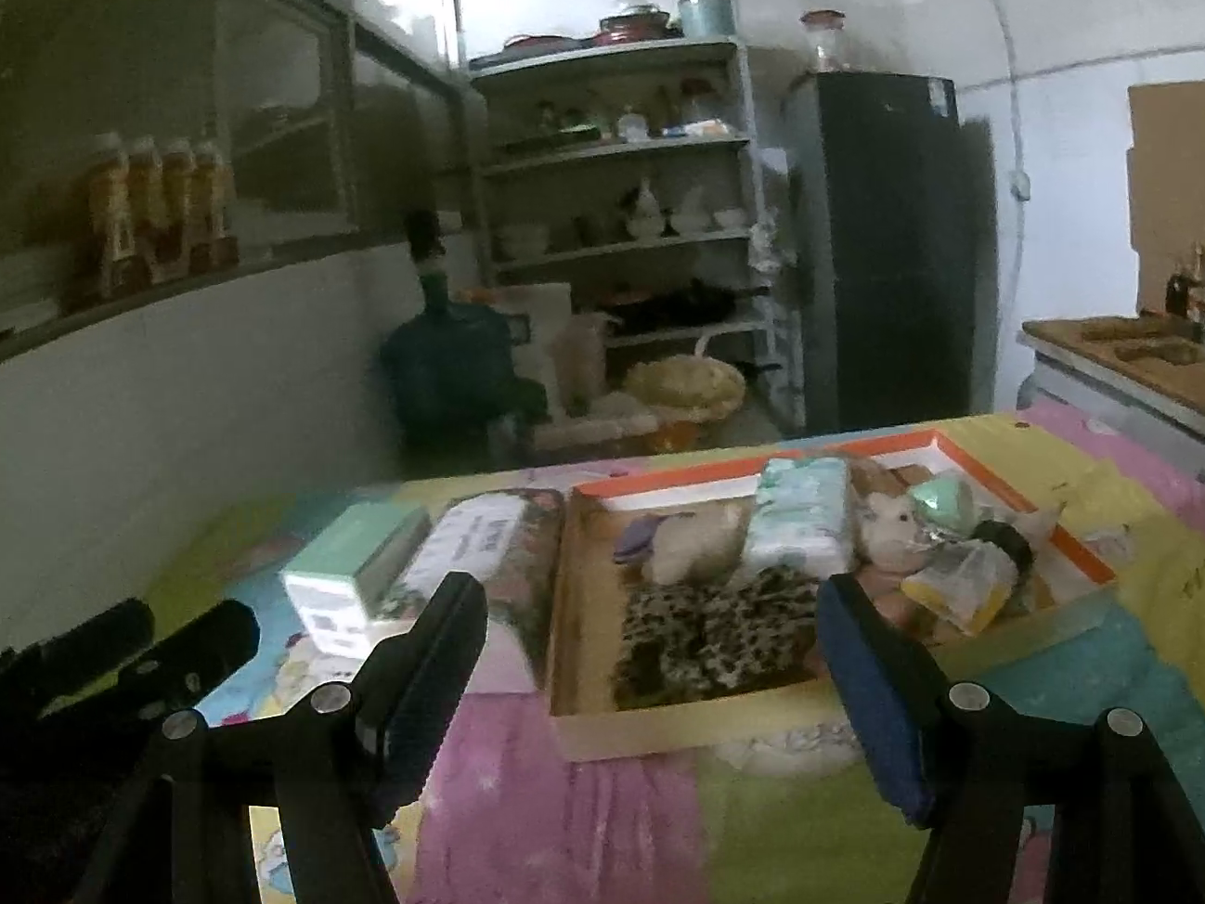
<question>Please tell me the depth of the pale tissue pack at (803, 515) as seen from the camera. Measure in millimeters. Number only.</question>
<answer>280</answer>
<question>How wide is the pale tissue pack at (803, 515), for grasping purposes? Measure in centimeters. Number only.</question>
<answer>5.6</answer>
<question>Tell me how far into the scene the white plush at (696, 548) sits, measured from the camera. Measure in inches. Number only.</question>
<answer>11.7</answer>
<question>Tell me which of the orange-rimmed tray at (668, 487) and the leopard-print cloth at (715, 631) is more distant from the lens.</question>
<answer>orange-rimmed tray</answer>
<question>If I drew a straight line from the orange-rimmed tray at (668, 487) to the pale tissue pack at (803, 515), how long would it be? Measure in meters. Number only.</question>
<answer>0.160</answer>
